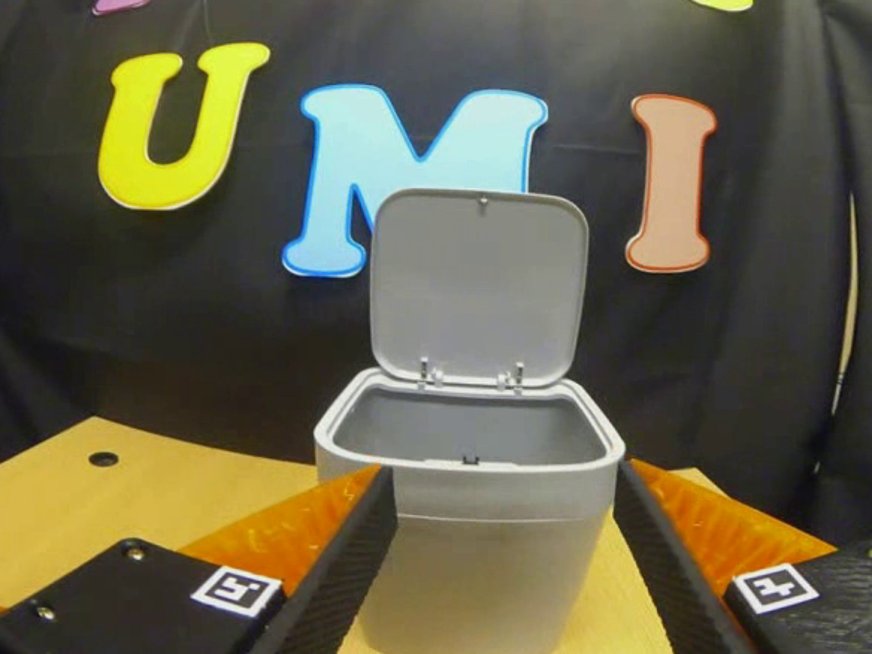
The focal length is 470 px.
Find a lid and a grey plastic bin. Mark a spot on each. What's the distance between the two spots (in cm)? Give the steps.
Lid: pixel (477, 259), depth ~ 43.9 cm
Grey plastic bin: pixel (471, 415), depth ~ 46.1 cm
Difference in the image plane ~ 18.0 cm
Depth difference = 46.1 - 43.9 = 2.2 cm
Total distance = sqrt(difference in the image plane**2 + depth difference**2) = sqrt(18.0**2 + 2.2**2) = 18.1 cm
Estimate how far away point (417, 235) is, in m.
0.43
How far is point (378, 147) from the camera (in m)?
0.63
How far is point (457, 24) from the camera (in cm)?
66.0
